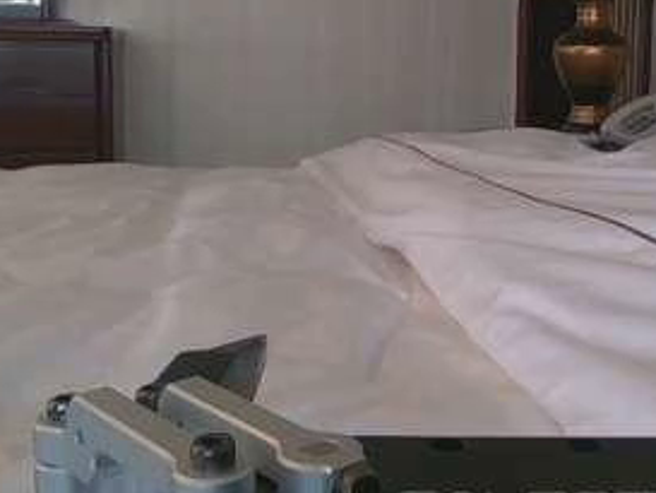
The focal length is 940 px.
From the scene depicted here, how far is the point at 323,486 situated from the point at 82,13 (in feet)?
11.970

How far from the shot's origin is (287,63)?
3.682m

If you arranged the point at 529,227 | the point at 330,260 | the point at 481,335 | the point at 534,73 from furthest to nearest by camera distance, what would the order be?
the point at 534,73
the point at 330,260
the point at 529,227
the point at 481,335

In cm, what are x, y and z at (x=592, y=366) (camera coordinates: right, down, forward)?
(15.2, 6.9, 53.6)

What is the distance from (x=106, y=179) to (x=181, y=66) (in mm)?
2218

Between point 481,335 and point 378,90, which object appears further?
point 378,90

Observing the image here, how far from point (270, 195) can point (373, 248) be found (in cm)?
25.1

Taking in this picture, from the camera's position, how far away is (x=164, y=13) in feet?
11.754

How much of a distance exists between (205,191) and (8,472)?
799 mm

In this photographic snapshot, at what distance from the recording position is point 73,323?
0.797m

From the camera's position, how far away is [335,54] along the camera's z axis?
369.8 cm

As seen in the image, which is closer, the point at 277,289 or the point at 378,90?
the point at 277,289

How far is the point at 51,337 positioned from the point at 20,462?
20.2 centimetres

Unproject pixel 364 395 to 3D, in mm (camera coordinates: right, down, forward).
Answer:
(24, 90, 589)

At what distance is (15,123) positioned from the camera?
3133 mm

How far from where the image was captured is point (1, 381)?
2.263 ft

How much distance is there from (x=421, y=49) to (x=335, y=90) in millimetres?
387

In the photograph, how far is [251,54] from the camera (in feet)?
11.997

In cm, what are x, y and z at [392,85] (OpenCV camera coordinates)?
(26.5, -64.8, 375.2)

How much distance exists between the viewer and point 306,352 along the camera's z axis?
72.4cm

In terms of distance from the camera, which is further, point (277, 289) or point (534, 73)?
point (534, 73)

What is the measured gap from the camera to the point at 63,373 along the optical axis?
2.322 ft

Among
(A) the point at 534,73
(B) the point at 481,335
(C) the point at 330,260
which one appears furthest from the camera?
(A) the point at 534,73
